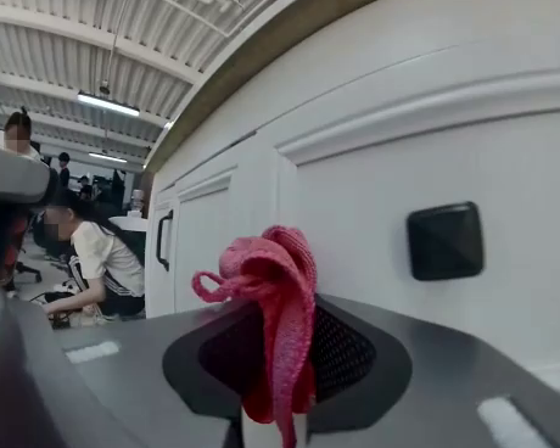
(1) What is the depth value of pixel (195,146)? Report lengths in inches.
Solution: It's roughly 12.2 inches from the lens.
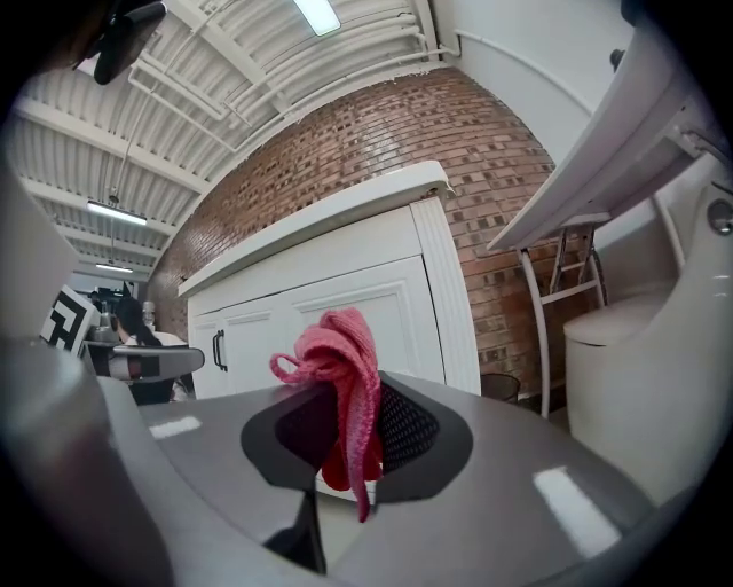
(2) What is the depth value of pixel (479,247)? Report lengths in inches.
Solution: It's roughly 25.8 inches from the lens.
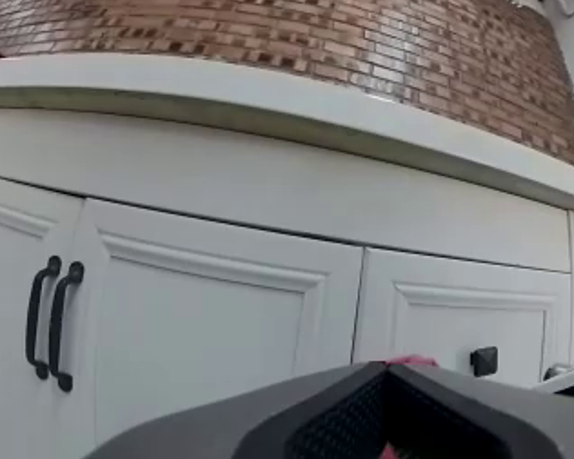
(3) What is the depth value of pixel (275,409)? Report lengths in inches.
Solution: It's roughly 2.9 inches from the lens.
